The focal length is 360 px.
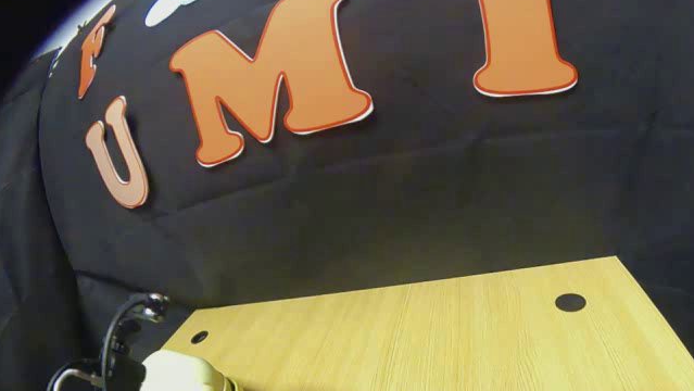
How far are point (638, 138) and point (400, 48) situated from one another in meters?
0.429

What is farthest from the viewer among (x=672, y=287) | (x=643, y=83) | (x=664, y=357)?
(x=672, y=287)

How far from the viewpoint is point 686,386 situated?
0.214 metres

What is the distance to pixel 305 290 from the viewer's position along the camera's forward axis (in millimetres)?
776

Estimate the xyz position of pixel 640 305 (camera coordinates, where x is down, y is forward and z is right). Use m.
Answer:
(0.190, 0.403, 0.488)

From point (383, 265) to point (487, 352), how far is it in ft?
0.993

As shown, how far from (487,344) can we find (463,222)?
0.254m

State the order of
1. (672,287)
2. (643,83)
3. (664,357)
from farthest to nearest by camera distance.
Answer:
(672,287) → (643,83) → (664,357)

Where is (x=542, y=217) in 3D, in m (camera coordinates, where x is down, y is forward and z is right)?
(0.034, 0.557, 0.348)

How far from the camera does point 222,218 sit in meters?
0.733

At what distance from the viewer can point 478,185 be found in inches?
22.26

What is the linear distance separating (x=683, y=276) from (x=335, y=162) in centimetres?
76.7

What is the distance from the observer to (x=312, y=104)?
1.882 ft

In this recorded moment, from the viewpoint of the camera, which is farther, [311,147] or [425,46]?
[311,147]

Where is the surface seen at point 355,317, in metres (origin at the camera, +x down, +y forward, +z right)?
(0.269, 0.650, 0.009)

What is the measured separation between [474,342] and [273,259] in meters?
0.471

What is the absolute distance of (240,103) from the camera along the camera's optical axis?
1.974ft

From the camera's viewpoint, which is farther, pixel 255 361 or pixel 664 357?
pixel 255 361

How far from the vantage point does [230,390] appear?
417 mm

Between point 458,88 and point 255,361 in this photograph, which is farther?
point 255,361

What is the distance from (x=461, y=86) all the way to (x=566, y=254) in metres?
0.421

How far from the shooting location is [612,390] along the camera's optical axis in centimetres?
27.6

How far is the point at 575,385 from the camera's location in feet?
1.027
